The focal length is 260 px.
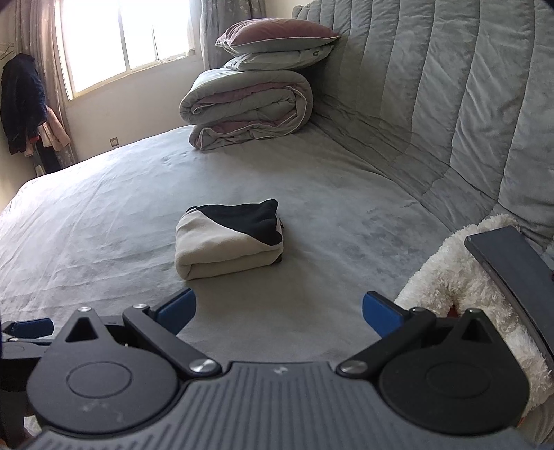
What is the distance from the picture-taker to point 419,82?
446 millimetres

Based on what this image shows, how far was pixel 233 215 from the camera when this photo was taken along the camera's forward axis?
0.495m

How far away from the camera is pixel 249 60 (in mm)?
791

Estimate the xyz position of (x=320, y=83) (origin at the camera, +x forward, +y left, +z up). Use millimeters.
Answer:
(910, -164, 591)

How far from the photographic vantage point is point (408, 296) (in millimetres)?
282

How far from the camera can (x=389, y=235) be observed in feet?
1.326

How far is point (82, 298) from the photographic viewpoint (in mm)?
370

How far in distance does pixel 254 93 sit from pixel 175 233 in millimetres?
635

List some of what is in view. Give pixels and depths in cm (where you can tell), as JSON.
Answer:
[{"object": "quilted grey headboard", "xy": [467, 103], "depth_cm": 33.6}, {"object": "bright window", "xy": [127, 37]}, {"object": "white plush toy", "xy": [450, 273], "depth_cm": 25.5}]

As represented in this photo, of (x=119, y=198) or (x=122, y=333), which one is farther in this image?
(x=119, y=198)

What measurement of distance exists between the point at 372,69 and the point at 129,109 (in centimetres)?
222.5

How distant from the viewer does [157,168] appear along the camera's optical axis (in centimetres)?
84.5

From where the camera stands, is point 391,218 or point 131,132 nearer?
point 391,218

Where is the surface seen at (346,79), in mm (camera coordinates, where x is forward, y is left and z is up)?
(743, -228, 511)

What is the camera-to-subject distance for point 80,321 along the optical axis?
2.63 inches

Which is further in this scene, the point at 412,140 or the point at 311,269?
the point at 412,140

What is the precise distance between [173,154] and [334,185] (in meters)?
0.706

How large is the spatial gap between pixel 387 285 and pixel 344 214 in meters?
0.177
